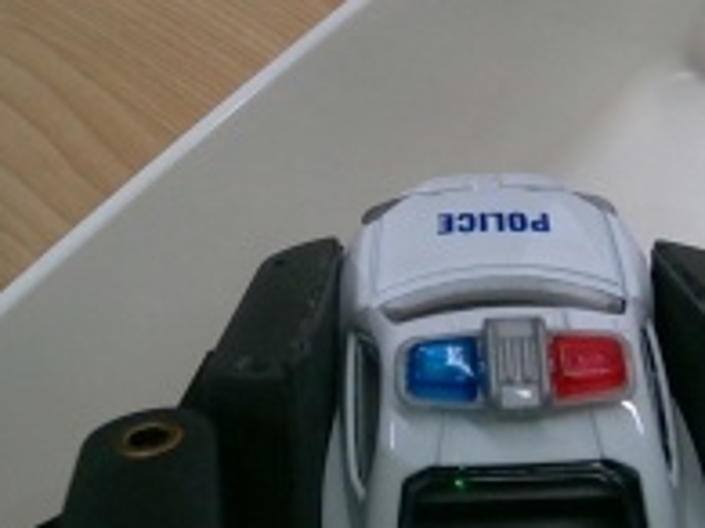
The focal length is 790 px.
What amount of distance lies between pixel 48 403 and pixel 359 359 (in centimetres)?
7.4

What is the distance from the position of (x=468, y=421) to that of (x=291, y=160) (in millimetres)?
82

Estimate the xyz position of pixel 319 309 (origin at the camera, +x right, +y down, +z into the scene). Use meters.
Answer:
(-0.003, 0.005, 0.083)

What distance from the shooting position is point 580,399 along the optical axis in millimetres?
77

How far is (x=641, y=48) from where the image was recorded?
0.220m

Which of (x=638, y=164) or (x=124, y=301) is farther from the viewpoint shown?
(x=638, y=164)

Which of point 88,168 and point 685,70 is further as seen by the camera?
point 88,168

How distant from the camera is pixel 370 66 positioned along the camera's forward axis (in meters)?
0.149

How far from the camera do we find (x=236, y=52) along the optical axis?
10.73 inches

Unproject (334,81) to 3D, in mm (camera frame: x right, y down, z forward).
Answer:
(-3, -34, 145)

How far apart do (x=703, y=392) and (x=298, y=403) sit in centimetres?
4.2

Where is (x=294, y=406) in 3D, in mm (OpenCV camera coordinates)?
(-5, 13, 72)

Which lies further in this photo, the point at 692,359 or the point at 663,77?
the point at 663,77

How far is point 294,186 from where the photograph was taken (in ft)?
0.503

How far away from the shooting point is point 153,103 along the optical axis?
267 mm

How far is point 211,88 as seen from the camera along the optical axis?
0.874 feet

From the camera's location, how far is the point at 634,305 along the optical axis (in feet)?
0.274

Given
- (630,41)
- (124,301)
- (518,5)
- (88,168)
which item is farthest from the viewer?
(88,168)

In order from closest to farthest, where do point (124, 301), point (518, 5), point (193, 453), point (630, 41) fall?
1. point (193, 453)
2. point (124, 301)
3. point (518, 5)
4. point (630, 41)

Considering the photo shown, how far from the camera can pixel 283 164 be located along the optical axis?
0.148 metres

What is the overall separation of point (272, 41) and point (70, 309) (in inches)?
6.50

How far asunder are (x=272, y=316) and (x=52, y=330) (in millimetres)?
63

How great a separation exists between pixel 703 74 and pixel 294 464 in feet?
0.677
